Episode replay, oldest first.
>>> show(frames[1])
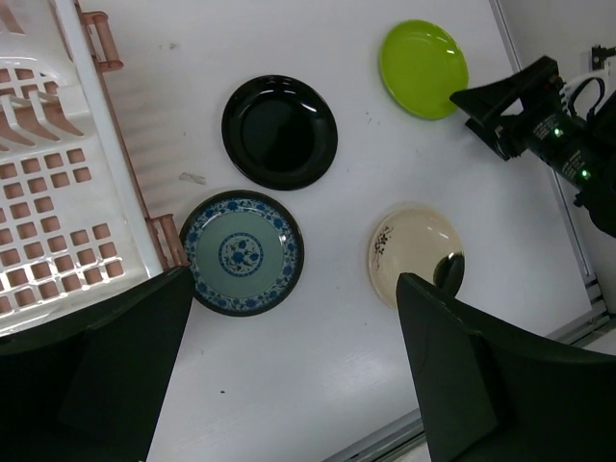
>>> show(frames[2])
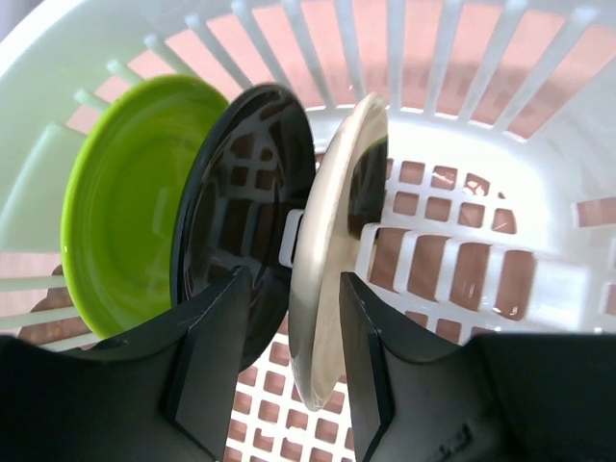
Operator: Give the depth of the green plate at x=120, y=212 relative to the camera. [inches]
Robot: 7.1 inches
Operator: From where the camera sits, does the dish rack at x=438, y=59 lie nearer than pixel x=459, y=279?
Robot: yes
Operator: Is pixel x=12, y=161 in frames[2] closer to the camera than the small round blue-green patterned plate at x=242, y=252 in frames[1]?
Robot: yes
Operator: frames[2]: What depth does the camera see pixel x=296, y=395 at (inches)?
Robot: 10.6 inches
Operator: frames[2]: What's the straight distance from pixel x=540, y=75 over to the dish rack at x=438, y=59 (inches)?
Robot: 1.8 inches
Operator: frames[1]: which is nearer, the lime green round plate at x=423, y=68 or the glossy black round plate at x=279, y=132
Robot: the glossy black round plate
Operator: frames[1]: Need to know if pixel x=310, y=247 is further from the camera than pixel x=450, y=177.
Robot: no
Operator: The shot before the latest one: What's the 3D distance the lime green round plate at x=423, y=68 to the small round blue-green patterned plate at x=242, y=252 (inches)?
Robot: 15.2 inches
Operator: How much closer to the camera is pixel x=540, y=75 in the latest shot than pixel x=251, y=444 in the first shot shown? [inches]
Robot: 11.2 inches
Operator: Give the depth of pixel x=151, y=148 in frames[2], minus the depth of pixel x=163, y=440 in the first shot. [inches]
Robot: -9.2 inches
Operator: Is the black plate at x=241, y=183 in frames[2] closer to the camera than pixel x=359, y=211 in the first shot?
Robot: yes
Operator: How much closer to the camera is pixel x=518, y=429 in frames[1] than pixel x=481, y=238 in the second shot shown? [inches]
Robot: 7.2 inches
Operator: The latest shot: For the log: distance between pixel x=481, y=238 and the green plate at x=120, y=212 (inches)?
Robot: 8.5 inches
